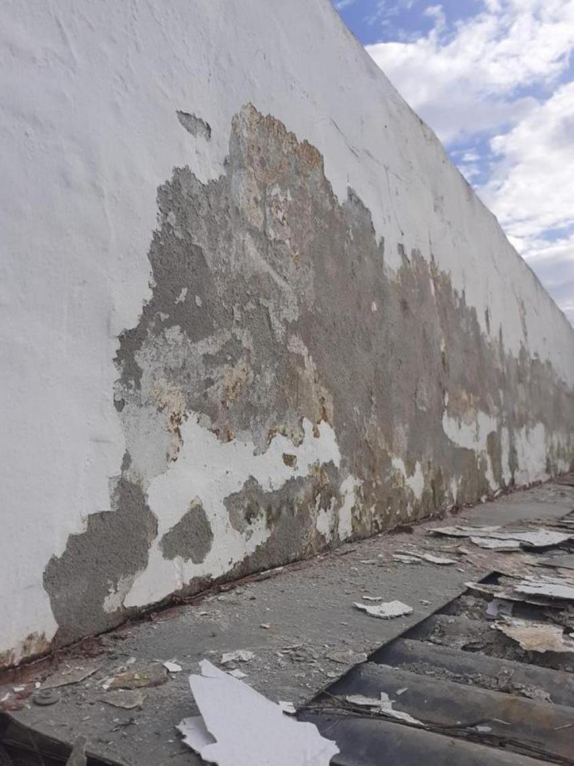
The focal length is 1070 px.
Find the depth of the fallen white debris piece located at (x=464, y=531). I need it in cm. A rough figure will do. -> 362 centimetres
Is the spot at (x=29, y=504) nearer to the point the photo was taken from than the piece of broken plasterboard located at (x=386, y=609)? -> Yes
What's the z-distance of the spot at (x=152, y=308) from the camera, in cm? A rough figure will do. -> 243 centimetres
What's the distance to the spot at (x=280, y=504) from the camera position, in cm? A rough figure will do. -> 286 centimetres
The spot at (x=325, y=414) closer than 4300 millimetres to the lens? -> Yes
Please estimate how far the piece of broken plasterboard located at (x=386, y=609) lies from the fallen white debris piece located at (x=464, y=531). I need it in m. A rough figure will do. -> 1.21 metres
